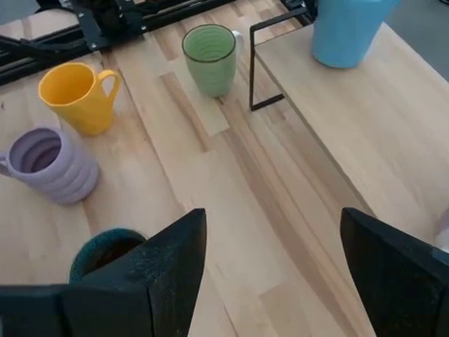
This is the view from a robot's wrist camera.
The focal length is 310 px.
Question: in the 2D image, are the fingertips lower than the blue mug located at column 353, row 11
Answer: yes

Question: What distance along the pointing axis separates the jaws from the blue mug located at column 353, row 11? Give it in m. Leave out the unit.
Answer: 0.272

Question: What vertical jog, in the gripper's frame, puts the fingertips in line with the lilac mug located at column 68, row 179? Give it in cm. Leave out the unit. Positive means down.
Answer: 11.7

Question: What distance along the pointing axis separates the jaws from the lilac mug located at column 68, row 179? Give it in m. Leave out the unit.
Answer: 0.312

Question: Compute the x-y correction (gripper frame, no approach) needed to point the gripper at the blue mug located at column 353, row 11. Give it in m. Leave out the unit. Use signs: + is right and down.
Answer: 0.100, -0.095

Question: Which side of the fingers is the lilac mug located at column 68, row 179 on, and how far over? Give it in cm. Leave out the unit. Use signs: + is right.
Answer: -26.9

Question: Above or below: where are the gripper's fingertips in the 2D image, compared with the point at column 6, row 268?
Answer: above

